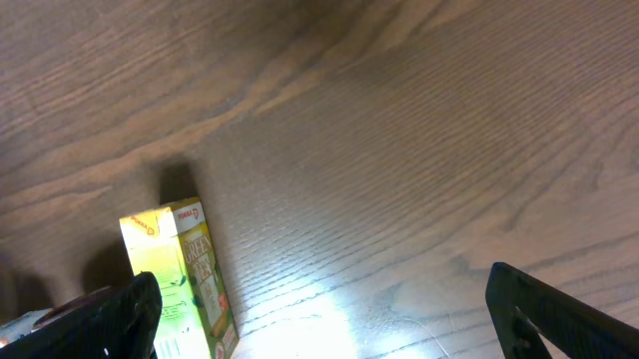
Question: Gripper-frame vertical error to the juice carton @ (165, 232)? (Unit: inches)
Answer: Move the gripper 2.2 inches down.

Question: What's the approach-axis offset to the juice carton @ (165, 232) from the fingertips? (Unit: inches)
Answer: 4.5 inches ahead.

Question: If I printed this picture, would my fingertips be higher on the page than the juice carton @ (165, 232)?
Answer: No.

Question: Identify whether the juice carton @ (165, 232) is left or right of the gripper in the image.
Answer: For the juice carton @ (165, 232), it's left.

